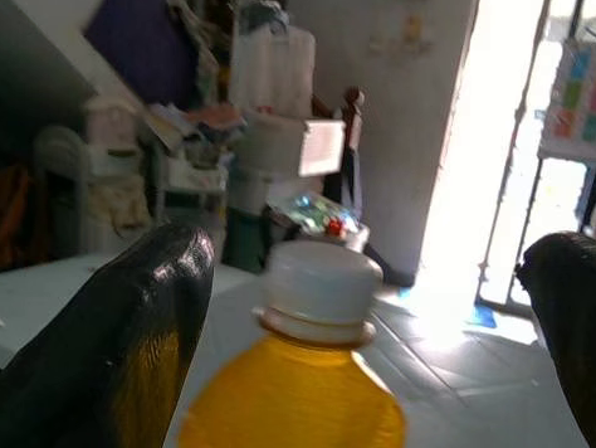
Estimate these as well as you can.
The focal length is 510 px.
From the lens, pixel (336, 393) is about 12.6 centimeters away.
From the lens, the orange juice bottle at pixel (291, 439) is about 12.3 centimeters away.
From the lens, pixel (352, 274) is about 12.3 centimeters away.
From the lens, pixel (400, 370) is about 51.9 centimeters away.
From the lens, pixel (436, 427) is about 42.7 centimeters away.
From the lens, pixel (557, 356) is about 8.7 centimeters away.
